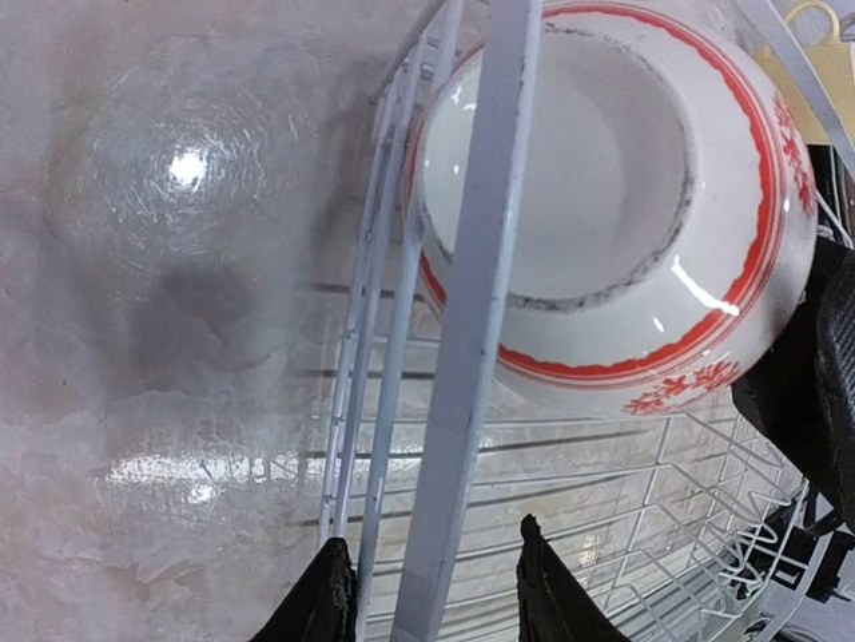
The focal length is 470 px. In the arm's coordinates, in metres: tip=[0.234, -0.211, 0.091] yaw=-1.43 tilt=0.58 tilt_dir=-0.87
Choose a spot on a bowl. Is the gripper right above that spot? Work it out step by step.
Bowl: pixel (702, 273)
Spot straight below the gripper: (319, 431)
Offset right in the image ≈ 0.040 m
Offset up in the image ≈ 0.060 m
Image right, in the arm's axes = (cos(yaw), sin(yaw)) = (cos(-1.43), sin(-1.43)) = (0.140, -0.990)
Image up, in the arm's axes = (-sin(yaw), cos(yaw)) = (0.990, 0.140)
Move = offset right × image right + offset up × image up = 0.040 × (0.140, -0.990) + 0.060 × (0.990, 0.140) = (0.065, -0.031) m
Goal = tip + move = (0.234, -0.211) + (0.065, -0.031) = (0.299, -0.242) m
Length of the move = √(0.065² + (-0.031)²) = 0.072 m
Lined up (within 0.02 m)? 0.072 ≥ 0.02, so no
